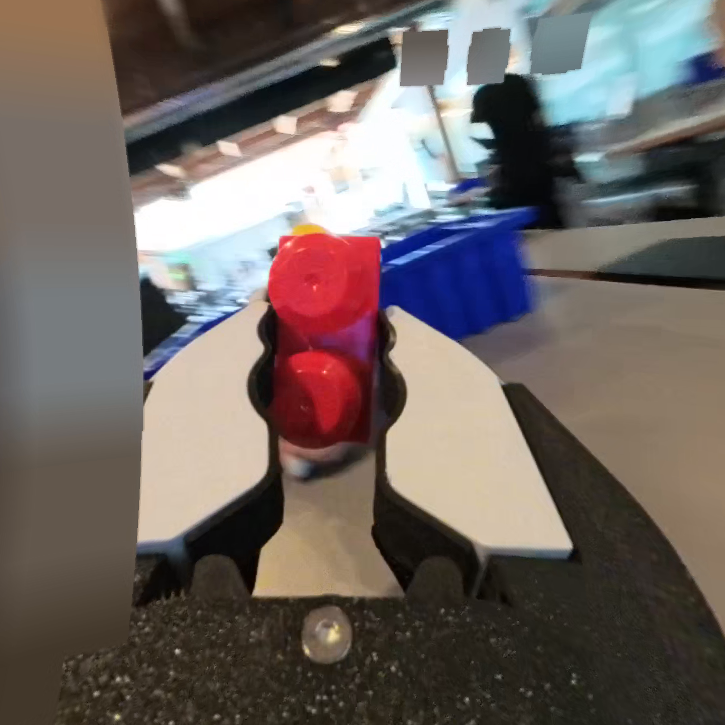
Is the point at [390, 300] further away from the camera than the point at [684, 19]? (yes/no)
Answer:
no
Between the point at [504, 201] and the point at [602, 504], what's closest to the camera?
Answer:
the point at [602, 504]
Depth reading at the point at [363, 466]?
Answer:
29.5 centimetres
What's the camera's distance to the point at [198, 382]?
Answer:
9.0 centimetres
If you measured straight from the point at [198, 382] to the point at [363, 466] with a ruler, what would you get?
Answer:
21.8 centimetres
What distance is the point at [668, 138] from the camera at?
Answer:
164.5 centimetres
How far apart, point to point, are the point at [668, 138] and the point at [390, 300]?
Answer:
181.3 centimetres
